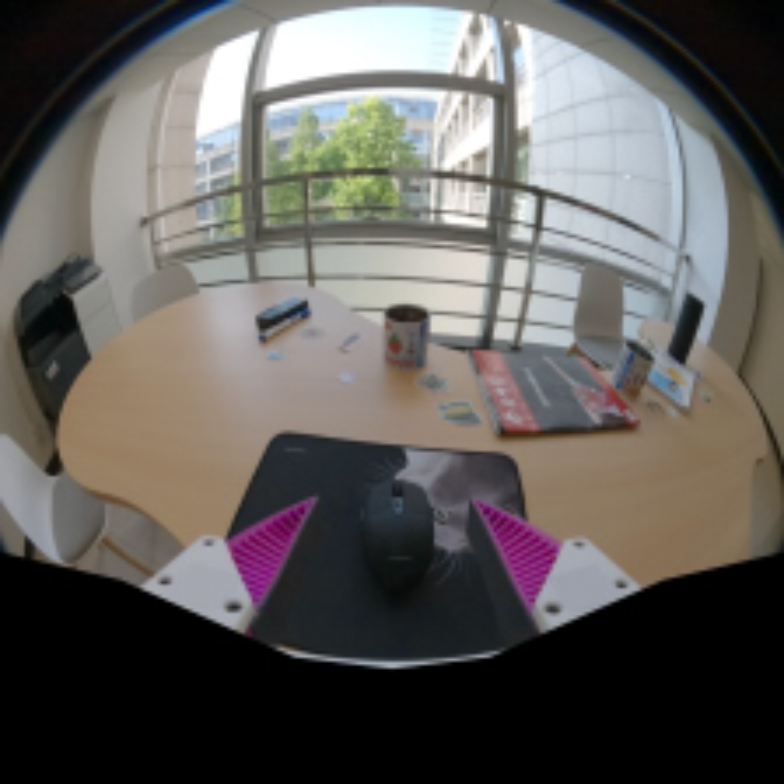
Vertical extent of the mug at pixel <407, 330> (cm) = 8.5
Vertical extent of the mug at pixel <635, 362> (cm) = 8.7
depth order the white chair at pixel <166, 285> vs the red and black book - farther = white chair
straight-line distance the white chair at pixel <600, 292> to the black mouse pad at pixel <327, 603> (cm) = 162.6
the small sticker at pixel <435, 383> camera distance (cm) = 47.2
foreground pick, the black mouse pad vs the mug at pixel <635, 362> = black mouse pad
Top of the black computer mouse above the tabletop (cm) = 4.2
